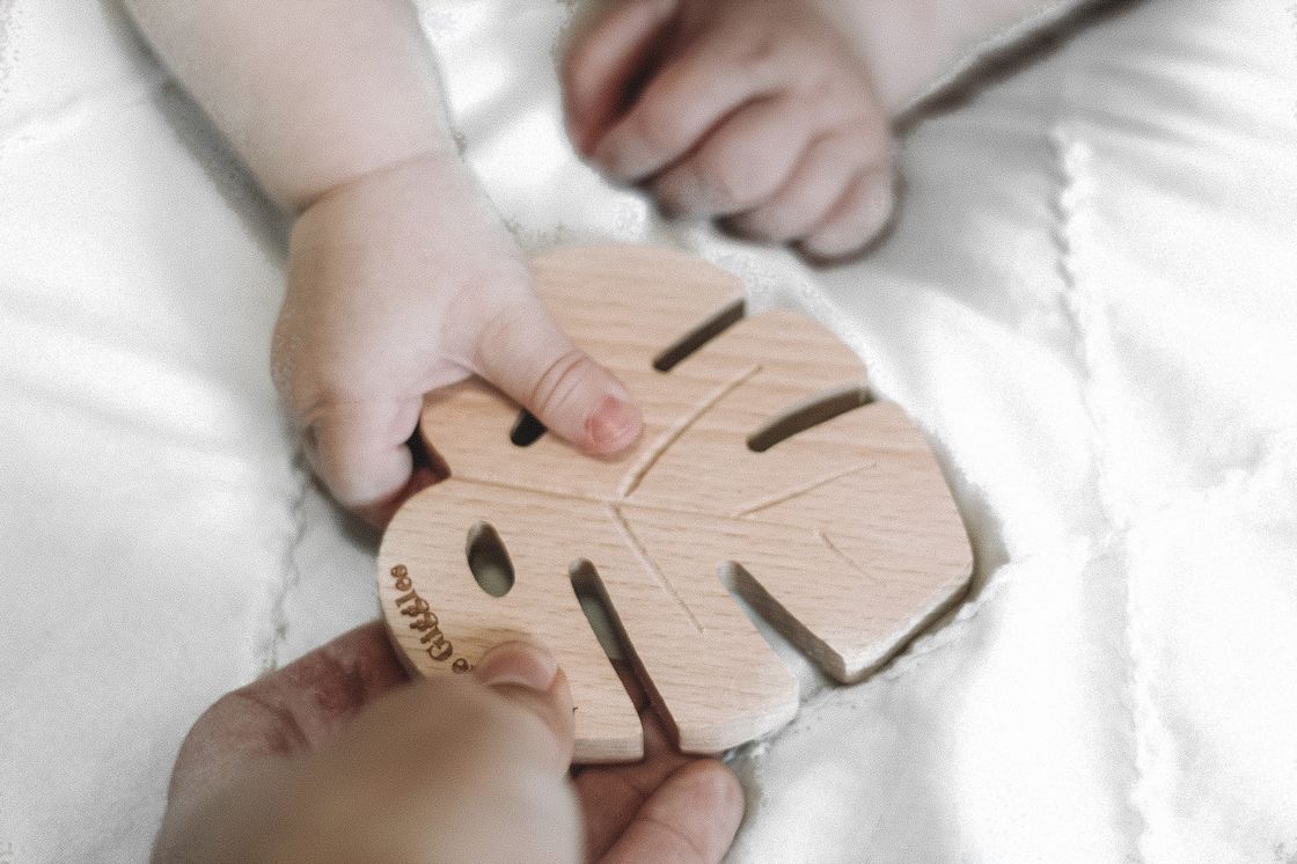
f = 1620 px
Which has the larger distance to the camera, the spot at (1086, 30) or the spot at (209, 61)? spot at (1086, 30)
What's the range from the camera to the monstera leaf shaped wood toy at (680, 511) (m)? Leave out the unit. 0.266
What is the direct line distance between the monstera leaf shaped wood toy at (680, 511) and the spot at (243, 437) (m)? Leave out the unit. 0.085
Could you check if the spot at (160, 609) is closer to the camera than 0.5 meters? Yes.
